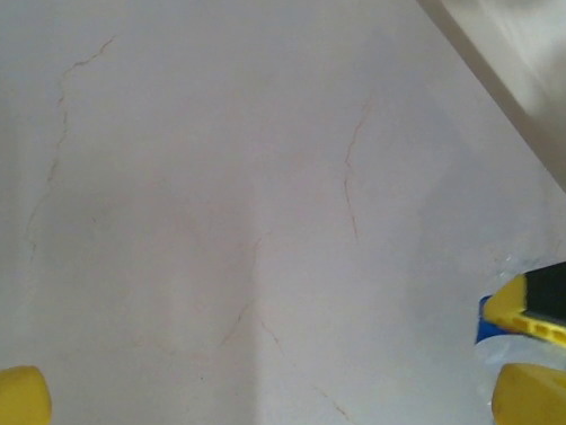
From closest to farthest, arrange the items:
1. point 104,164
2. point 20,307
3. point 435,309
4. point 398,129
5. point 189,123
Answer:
point 20,307, point 104,164, point 189,123, point 435,309, point 398,129

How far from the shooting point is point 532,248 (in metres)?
0.51

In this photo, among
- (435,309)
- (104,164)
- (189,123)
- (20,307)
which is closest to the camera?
(20,307)

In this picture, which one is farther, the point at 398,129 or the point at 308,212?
the point at 398,129

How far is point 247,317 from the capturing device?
340mm

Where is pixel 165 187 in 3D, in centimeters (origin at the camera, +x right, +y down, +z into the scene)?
(-9.5, -2.0, 35.3)

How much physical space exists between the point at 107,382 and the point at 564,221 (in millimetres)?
543

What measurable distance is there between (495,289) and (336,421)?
23.1 cm

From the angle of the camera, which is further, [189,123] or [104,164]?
[189,123]

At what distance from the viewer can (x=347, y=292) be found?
386 millimetres

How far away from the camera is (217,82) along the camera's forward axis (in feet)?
1.36

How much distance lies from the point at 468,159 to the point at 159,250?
0.37 m

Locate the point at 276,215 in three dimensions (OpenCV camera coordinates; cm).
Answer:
(-0.6, 0.3, 38.6)

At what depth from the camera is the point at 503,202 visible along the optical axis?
0.52 m

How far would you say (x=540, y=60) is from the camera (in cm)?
60.2

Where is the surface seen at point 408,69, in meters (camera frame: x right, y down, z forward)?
(0.150, -0.171, 0.541)

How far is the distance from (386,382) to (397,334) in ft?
0.14

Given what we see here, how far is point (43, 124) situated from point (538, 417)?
35.5 centimetres

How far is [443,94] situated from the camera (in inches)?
21.68

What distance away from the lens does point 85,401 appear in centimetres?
27.4

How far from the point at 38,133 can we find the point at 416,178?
0.36m

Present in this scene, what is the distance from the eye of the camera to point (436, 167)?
19.48 inches

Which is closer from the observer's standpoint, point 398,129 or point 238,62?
point 238,62
